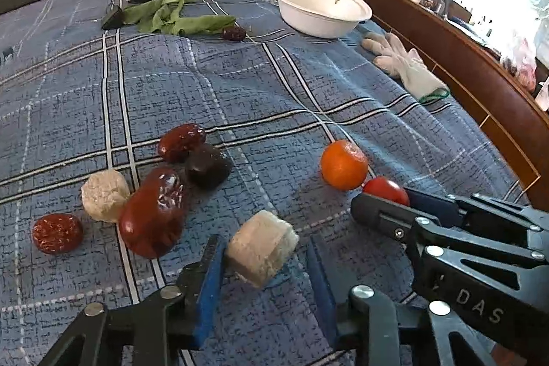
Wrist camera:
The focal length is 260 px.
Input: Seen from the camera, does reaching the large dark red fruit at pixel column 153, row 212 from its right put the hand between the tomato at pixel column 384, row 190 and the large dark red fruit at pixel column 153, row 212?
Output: yes
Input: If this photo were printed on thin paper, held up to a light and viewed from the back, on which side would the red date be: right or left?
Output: right
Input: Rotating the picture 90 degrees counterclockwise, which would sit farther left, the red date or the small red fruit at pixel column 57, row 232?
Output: the red date
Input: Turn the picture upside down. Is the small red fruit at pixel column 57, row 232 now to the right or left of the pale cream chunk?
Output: right
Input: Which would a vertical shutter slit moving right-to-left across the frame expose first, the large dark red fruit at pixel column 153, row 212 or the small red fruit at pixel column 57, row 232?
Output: the large dark red fruit
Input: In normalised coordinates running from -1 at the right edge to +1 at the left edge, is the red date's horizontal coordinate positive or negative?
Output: positive
